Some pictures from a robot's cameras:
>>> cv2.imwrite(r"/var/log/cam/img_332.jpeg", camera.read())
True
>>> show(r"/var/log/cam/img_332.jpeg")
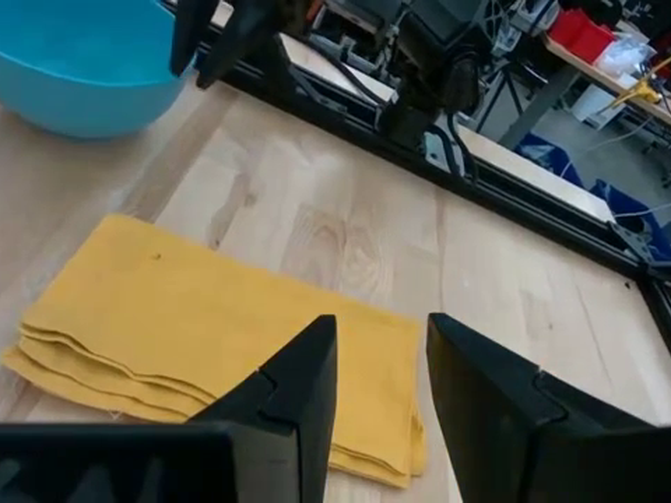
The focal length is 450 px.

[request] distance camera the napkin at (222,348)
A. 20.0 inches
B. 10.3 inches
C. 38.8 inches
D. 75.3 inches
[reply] B
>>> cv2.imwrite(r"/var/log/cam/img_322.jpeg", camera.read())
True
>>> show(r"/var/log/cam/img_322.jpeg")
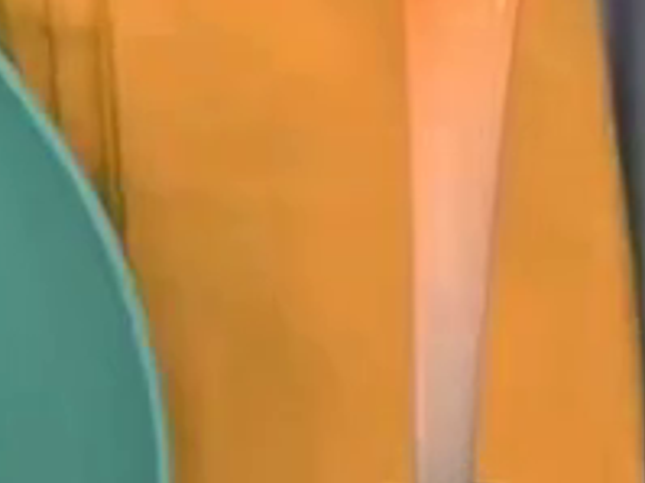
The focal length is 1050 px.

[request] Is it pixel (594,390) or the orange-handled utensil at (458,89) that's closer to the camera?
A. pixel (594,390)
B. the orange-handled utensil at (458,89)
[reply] B
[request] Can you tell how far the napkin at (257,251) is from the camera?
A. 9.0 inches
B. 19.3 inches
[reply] A
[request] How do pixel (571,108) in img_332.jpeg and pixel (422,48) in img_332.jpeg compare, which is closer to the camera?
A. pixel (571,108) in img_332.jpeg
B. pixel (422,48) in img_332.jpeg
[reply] B
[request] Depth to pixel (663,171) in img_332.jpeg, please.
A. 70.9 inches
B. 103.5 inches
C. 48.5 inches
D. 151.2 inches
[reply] D
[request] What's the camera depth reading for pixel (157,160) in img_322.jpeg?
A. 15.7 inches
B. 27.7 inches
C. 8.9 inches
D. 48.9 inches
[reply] C
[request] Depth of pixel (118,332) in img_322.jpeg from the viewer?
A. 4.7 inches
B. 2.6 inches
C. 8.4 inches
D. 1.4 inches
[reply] C
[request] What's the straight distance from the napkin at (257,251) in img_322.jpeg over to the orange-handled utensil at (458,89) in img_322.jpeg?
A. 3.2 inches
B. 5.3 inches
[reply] B
